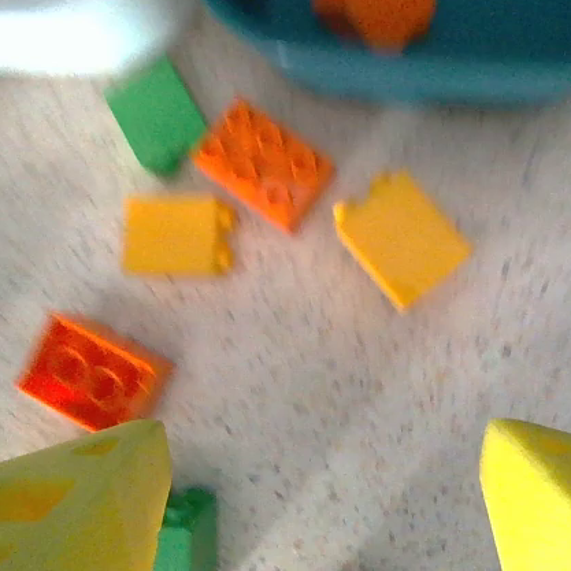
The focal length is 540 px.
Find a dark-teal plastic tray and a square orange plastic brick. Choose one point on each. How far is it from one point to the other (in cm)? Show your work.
Dark-teal plastic tray: pixel (452, 71), depth ≈ 15.6 cm
Square orange plastic brick: pixel (263, 163), depth ≈ 20.5 cm
Offset across the image ≈ 6.3 cm
Depth offset = 20.5 − 15.6 = 4.9 cm
Distance = √(offset across the image² + depth offset²) = √(6.3² + 4.9²) = 8.0 cm
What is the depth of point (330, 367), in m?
0.21
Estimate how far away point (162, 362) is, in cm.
21.0
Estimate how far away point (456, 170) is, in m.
0.22
